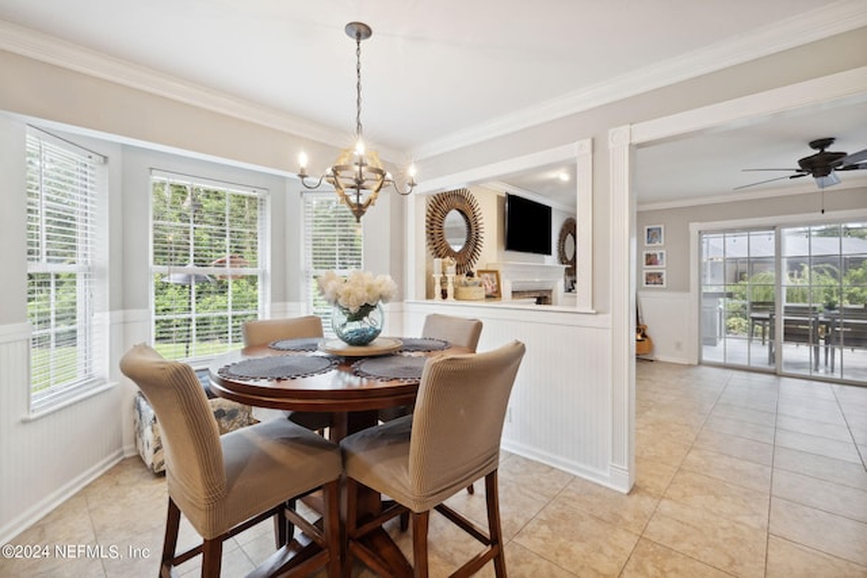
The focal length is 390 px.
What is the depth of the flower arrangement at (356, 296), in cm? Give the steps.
Edge pixels: (318, 291), (397, 289)
Real size ≈ 39.2 cm
Size in the image = √((397 - 318)² + (291 - 289)²) = 79 px
Depth = focal length · real size / size in the image = 390 · 39.2 / 79 = 193.5 cm
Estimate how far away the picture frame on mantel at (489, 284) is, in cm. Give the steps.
Edge pixels: (488, 269), (488, 298)
Real size ≈ 34.0 cm
Size in the image = 298 - 269 = 29 px
Depth = focal length · real size / size in the image = 390 · 34.0 / 29 = 457.2 cm
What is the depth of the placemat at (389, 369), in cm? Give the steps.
Edge pixels: (352, 367), (424, 368)
Real size ≈ 31.8 cm
Size in the image = √((424 - 352)² + (368 - 367)²) = 72 px
Depth = focal length · real size / size in the image = 390 · 31.8 / 72 = 172.2 cm
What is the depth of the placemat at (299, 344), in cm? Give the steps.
Edge pixels: (269, 346), (319, 343)
Real size ≈ 29.1 cm
Size in the image = √((319 - 269)² + (346 - 343)²) = 50 px
Depth = focal length · real size / size in the image = 390 · 29.1 / 50 = 227.0 cm
